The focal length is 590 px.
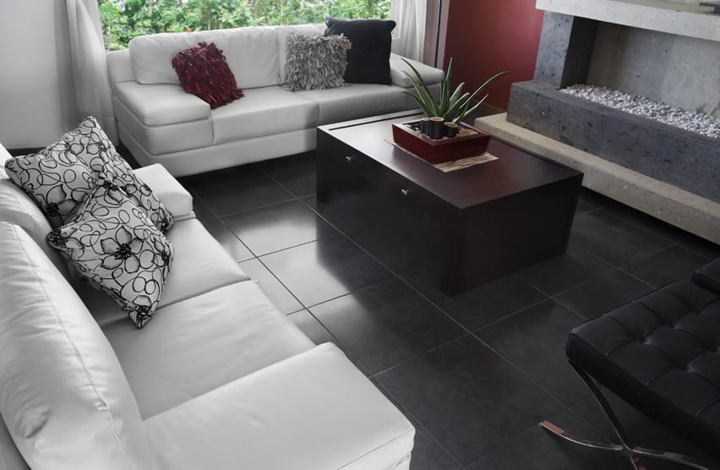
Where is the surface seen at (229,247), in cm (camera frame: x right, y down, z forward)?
(-69, 6, 311)

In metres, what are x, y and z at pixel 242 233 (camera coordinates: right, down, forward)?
(-0.64, -0.01, 3.25)

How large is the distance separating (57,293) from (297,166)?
2.90 meters

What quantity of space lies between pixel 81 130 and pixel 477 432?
1.83m

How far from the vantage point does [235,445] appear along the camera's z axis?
1291 mm

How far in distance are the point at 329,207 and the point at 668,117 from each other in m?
2.27

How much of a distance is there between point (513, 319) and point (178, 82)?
2.72 m

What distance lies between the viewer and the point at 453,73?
5.65 m

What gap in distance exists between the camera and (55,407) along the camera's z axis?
1011mm

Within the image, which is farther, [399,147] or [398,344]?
[399,147]

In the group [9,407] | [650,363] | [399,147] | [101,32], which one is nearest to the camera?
[9,407]

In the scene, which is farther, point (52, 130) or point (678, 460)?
point (52, 130)

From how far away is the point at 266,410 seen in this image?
4.52 ft

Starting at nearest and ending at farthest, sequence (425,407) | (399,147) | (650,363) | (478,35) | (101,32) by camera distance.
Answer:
(650,363) < (425,407) < (399,147) < (101,32) < (478,35)

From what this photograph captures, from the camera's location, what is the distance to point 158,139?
3549 millimetres

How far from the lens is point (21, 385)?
104 cm

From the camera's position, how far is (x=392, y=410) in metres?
1.44

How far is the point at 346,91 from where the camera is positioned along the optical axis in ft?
14.2

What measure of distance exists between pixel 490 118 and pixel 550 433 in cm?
310

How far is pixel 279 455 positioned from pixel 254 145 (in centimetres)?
290

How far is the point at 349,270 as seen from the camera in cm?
296

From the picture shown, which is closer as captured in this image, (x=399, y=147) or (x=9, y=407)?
(x=9, y=407)

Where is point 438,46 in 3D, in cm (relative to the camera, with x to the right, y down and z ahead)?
(73, -176, 551)
